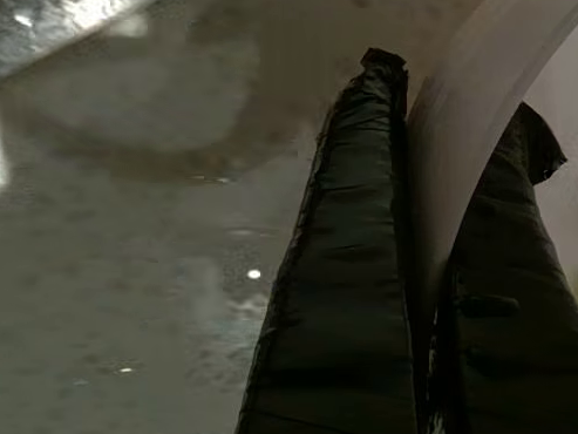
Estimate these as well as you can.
What's the camera depth reading for the surface at 114,282, in centimeters? Digits only.
18.8
Any idea how far the surface at 43,351 is from the surface at 157,237, in centimeters? Digits only.
3.8
What's the depth of the surface at 278,90 in this frame, in centimeters? Digits only.
18.0
Tell me how far it is between the surface at 114,282 and the surface at 48,188. Answer in centimeters. Digits only.
2.8
What's the camera's distance to the surface at 318,52, in centimeters? Digits only.
18.0
Depth to the surface at 43,351, please. Answer in centimeters. Digits only.
19.0
the depth at the surface at 92,317, in centimeters? Digits only.
19.0
